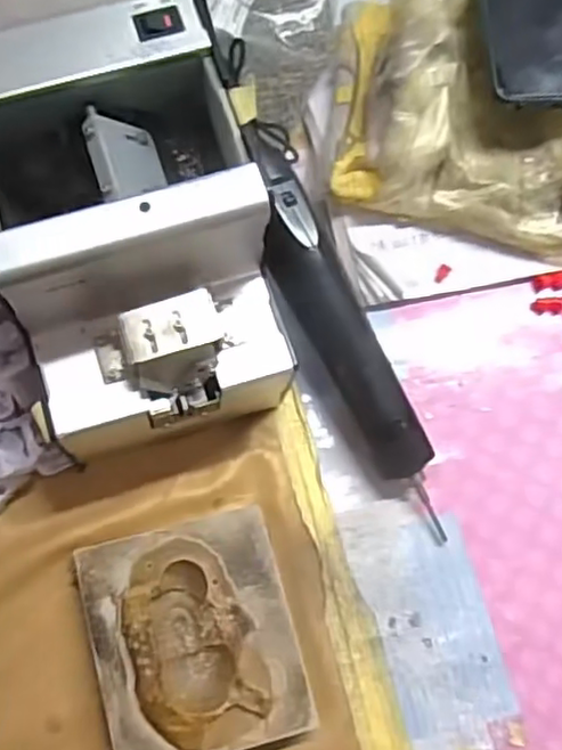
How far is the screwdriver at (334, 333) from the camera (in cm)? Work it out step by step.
Opposite edges: (246, 134), (446, 538)
True size parallel to the image plane ≈ 25.5 cm
Apparent size = √((446 - 246)² + (538 - 134)²) = 451 px
Focal length ≈ 720 px
Depth = focal length · true size / apparent size = 720 · 25.5 / 451 = 40.7 cm
